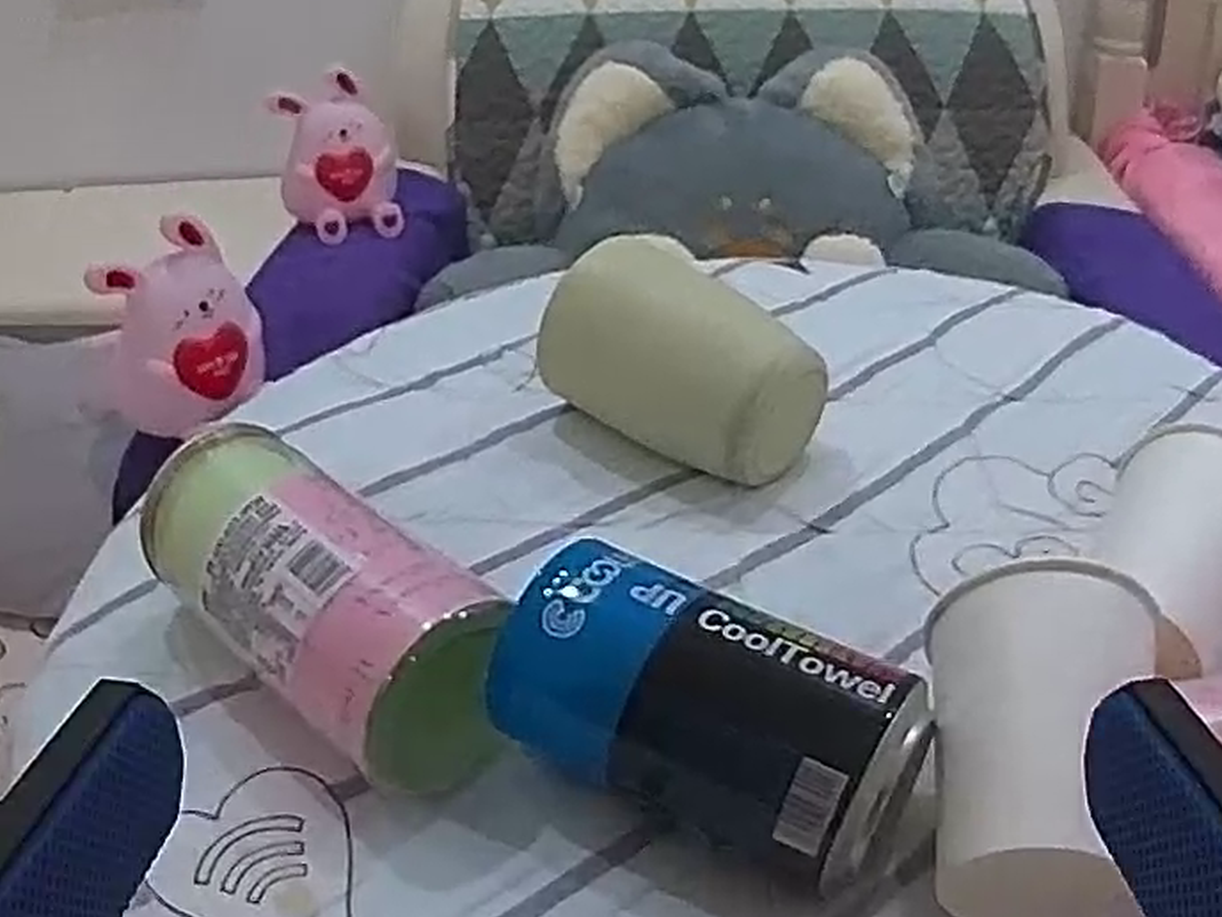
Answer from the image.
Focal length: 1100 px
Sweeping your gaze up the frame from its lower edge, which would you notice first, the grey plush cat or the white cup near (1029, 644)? The white cup
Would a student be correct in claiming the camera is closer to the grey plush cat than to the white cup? No
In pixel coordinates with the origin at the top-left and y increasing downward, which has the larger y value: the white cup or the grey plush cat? The white cup
